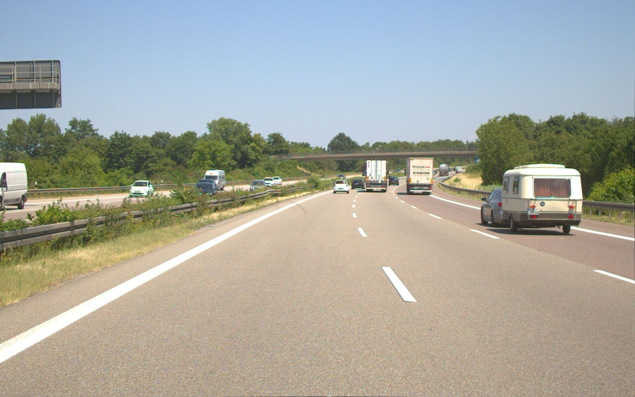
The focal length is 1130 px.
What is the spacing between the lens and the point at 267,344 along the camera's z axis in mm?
10674

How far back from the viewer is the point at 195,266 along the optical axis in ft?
65.4

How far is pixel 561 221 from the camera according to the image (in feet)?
110

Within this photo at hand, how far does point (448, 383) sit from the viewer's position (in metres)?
8.71

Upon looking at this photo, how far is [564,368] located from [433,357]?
1149mm

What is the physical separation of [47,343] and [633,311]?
7.14 meters

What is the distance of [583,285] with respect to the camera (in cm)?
1737

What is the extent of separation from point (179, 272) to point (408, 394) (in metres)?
11.2

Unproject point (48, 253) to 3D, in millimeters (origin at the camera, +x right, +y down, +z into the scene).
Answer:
(-4885, 1071, 20738)

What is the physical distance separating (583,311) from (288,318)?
3738mm

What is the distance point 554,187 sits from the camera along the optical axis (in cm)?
3336

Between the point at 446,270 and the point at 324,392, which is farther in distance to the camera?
the point at 446,270

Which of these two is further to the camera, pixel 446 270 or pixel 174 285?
pixel 446 270

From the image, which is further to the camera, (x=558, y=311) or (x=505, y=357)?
(x=558, y=311)

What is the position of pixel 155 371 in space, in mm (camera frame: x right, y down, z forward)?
(-1282, 1415, 9113)

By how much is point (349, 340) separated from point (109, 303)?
448 centimetres

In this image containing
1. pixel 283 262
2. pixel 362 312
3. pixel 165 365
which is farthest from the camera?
pixel 283 262

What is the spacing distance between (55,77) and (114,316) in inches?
2210

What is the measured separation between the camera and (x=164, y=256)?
23.0 metres

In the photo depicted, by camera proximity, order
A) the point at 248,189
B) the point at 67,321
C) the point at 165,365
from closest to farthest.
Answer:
the point at 165,365 < the point at 67,321 < the point at 248,189

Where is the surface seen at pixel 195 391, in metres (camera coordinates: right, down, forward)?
(-0.88, 1.43, 8.29)

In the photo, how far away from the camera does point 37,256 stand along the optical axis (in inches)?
802

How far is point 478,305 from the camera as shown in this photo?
14306 millimetres
